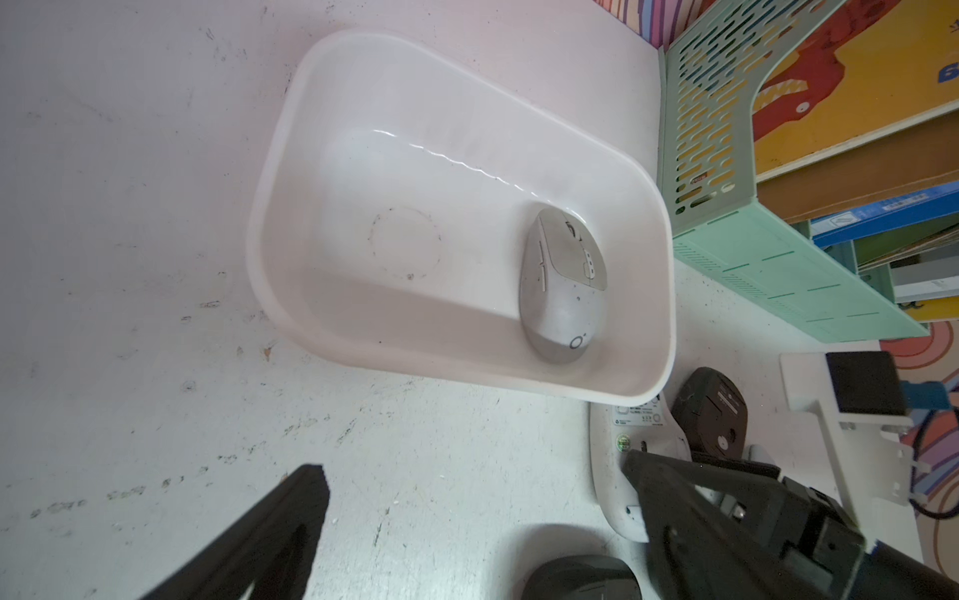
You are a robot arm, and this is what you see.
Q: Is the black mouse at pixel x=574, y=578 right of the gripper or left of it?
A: Right.
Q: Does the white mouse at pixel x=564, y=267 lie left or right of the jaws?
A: Right.
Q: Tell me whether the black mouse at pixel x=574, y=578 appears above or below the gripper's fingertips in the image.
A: Below.
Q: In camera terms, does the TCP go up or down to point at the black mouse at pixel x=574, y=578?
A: Down.
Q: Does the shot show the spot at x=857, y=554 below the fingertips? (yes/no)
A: Yes.
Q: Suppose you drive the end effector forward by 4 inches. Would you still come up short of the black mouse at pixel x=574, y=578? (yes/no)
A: No.
